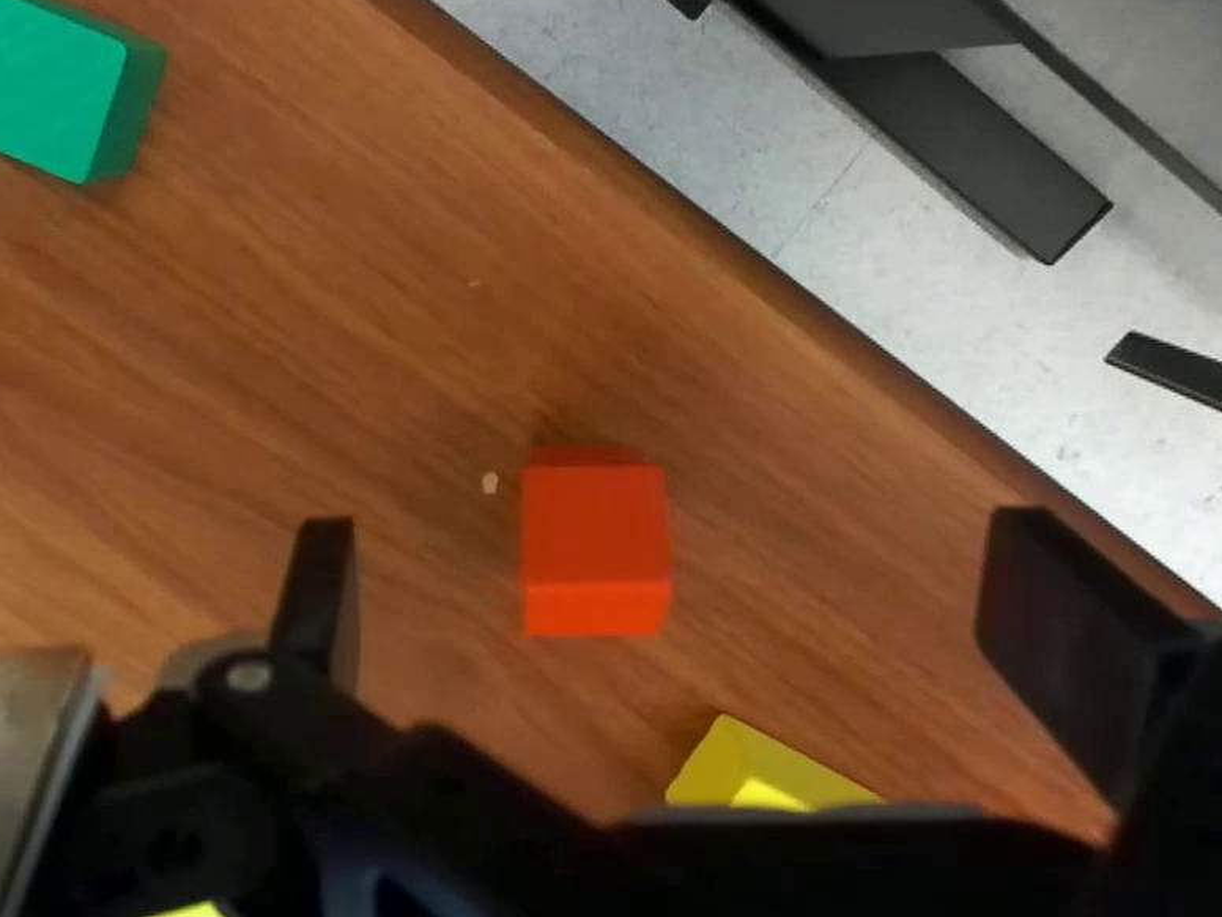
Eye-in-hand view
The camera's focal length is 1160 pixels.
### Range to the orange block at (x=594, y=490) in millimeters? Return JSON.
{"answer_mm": 244}

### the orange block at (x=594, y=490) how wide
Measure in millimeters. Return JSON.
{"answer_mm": 30}

